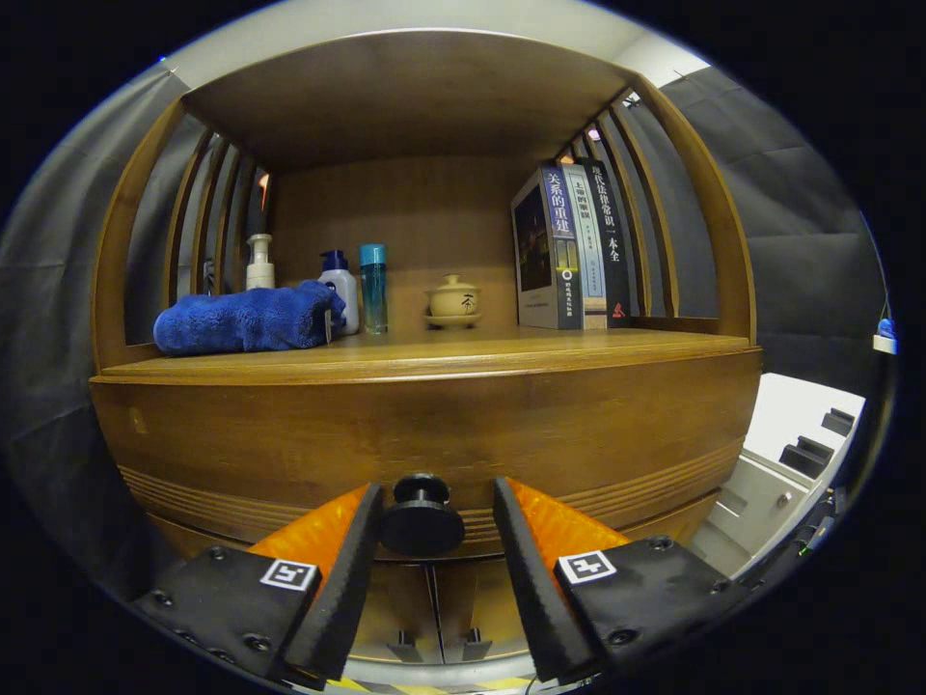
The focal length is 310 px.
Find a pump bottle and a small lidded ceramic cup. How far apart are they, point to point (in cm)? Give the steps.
Pump bottle: at (259, 263), depth ≈ 40.8 cm
Small lidded ceramic cup: at (453, 301), depth ≈ 44.8 cm
Difference across the image ≈ 30.9 cm
Depth difference = 44.8 − 40.8 = 4.0 cm
Straight-line distance = √(difference across the image² + depth difference²) = √(30.9² + 4.0²) = 31.2 cm
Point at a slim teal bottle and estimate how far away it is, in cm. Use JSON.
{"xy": [373, 288], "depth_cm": 45.0}
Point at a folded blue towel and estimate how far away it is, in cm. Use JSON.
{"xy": [246, 320], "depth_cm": 22.5}
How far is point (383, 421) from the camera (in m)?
0.154
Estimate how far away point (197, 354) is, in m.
0.229
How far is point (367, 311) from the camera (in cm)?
46.4
